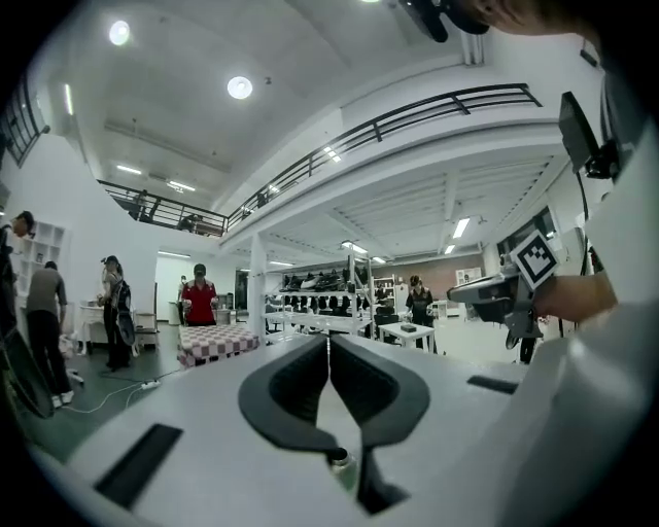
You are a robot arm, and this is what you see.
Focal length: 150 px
Question: Would you say the point at (234, 232) sits under 2 meters away from the camera? Reply YES or NO.
Answer: NO

Question: Looking at this photo, what's the depth of the point at (198, 161)? Answer in a sentence.
Answer: The camera is 4.15 meters from the point at (198, 161).

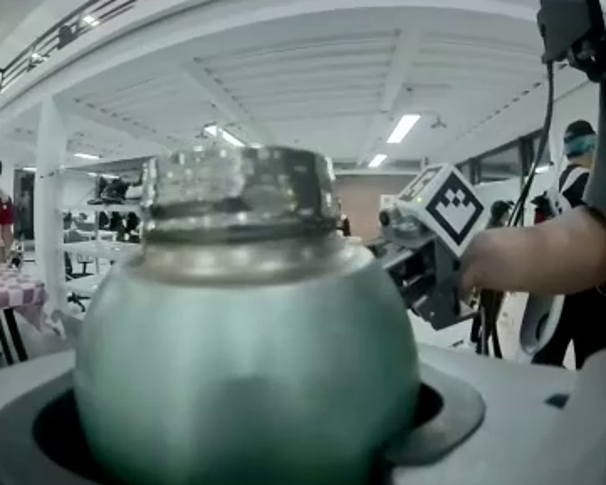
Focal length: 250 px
Question: Would you say the point at (378, 49) sits under 4.3 meters away from the camera? Reply YES or NO.
Answer: YES

Question: Looking at this photo, what's the depth of the point at (198, 29)? Answer in a sentence.
Answer: The camera is 1.30 meters from the point at (198, 29).

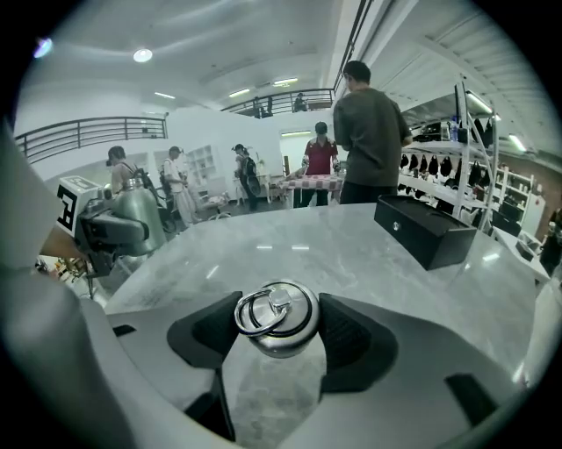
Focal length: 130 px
Question: Would you say the point at (249, 149) sits under 2 meters away from the camera? Reply YES or NO.
Answer: NO

Question: Looking at this photo, what's the depth of the point at (317, 113)? Answer in a sentence.
Answer: The camera is 3.69 meters from the point at (317, 113).

